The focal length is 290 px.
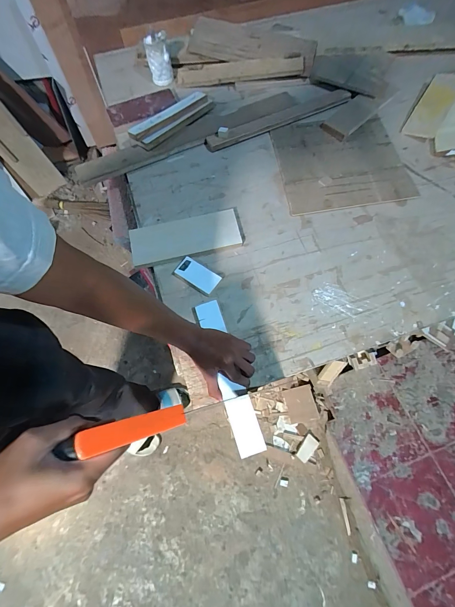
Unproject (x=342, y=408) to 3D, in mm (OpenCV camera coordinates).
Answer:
(430, 391, 1067)

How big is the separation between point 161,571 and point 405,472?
2.954 feet

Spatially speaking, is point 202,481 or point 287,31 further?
point 202,481

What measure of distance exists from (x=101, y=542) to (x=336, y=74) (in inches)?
66.34

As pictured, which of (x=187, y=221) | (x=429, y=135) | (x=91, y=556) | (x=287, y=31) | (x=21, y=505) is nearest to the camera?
(x=21, y=505)

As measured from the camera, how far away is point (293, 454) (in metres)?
1.10

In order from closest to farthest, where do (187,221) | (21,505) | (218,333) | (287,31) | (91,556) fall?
(21,505), (218,333), (187,221), (287,31), (91,556)

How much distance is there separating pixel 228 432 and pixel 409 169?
107.5 cm

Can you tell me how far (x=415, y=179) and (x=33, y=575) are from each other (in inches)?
67.33

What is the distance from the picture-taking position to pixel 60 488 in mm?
233

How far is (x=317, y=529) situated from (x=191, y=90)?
1.48 meters

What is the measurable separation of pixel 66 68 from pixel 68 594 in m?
2.03

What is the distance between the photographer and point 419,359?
1.13 m

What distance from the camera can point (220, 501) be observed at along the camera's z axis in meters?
1.06

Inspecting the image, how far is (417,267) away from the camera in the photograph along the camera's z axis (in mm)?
631

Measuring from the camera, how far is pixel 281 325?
23.37 inches

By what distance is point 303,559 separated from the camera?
978 millimetres

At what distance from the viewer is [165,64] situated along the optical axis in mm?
787

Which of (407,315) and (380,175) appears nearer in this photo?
(407,315)

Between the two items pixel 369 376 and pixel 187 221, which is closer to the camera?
pixel 187 221

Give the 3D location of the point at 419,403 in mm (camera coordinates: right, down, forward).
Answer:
(715, 373, 1061)

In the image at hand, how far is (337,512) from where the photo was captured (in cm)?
102.8

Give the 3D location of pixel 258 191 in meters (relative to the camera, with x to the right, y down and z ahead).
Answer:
(0.076, -0.275, 0.704)
